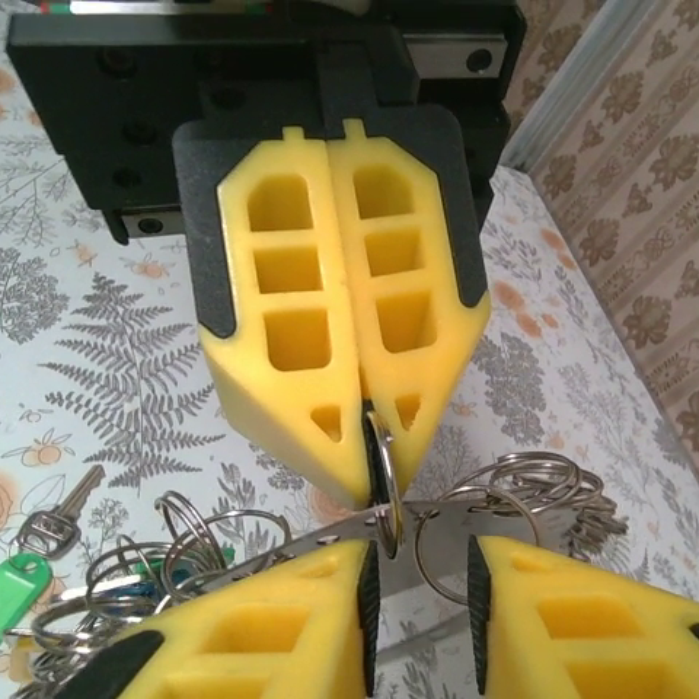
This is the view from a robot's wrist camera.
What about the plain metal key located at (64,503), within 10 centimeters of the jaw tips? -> Nope
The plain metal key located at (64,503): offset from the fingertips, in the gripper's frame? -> Left by 18.2 centimeters, down by 12.2 centimeters, forward by 16.1 centimeters
